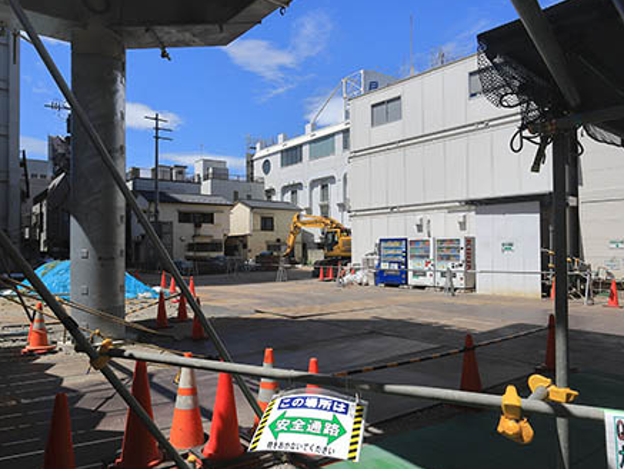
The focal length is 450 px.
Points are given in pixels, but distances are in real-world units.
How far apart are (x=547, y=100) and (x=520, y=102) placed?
0.26m

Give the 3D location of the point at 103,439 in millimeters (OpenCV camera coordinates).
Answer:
(-2012, 1975, 4168)

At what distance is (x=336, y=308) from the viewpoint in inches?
535

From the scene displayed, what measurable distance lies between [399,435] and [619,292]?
1613cm

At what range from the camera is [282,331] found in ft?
32.2

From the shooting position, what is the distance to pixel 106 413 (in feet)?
15.7

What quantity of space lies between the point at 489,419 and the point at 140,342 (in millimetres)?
6072

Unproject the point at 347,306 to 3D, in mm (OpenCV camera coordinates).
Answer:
(1073, 2237, 13991)

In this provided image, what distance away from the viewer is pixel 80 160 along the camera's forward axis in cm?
757

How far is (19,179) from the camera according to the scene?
2652 cm

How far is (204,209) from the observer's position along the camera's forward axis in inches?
1548

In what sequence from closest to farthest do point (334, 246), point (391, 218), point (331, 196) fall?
point (391, 218) → point (334, 246) → point (331, 196)

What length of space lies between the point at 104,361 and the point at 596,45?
13.0ft

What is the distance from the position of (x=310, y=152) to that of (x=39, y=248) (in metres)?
30.3

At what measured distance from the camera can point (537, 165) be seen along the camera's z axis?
11.9 feet

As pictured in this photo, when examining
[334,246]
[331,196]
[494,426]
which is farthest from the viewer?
[331,196]

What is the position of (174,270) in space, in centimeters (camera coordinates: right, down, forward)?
(-117, 31, 373)

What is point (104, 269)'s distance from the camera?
7.64 metres

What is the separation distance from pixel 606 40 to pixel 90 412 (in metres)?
5.81

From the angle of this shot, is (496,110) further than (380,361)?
Yes

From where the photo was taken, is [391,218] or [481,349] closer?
[481,349]

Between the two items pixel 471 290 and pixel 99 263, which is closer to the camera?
pixel 99 263

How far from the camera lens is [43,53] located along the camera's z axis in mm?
3088
